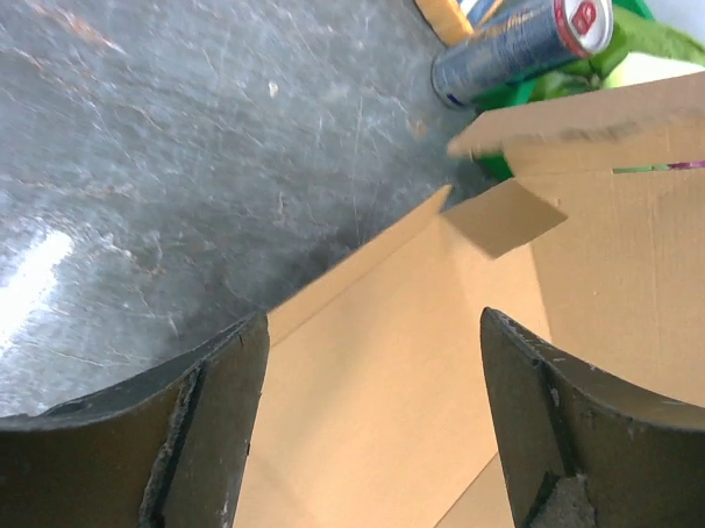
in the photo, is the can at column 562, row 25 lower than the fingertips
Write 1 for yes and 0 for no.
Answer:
0
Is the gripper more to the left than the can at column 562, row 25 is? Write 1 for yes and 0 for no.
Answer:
1
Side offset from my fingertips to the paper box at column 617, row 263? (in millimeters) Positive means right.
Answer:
165
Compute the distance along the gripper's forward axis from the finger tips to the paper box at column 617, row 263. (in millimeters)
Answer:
118
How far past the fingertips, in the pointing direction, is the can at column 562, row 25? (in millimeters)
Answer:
217
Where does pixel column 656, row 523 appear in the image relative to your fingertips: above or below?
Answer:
below
